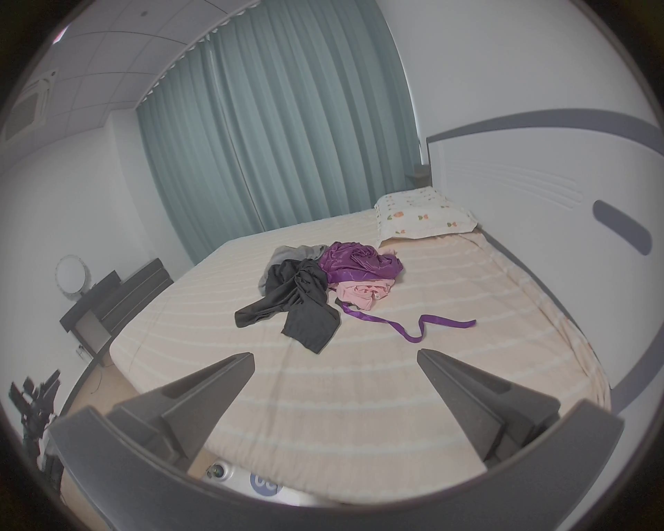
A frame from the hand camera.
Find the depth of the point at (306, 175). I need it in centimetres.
154.8
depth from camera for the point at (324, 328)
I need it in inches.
17.2
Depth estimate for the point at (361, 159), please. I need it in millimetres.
1400
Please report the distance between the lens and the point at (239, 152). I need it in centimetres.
150.3
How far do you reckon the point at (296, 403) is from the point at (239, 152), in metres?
2.048
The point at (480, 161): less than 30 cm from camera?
no
